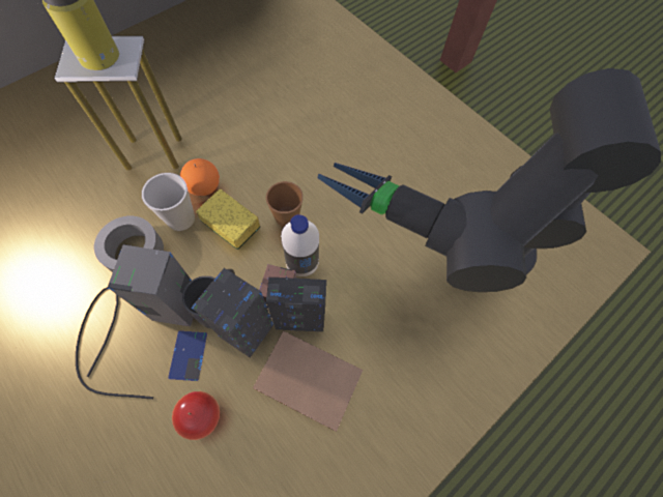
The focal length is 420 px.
the card at (x=188, y=356) or the box at (x=296, y=303) nearer to camera box
Who's farther from the camera here, the surface at (x=211, y=250) or the surface at (x=278, y=378)? surface at (x=211, y=250)
Let me know whether the surface at (x=173, y=286) is farther from the camera than 30 centimeters. (Y/N) Y
Need depth of the surface at (x=213, y=115) from the camera. Report lengths in centimeters. Round it. Digits only. 98
Pick the nearer of the surface at (x=632, y=63) and the surface at (x=272, y=361). surface at (x=272, y=361)
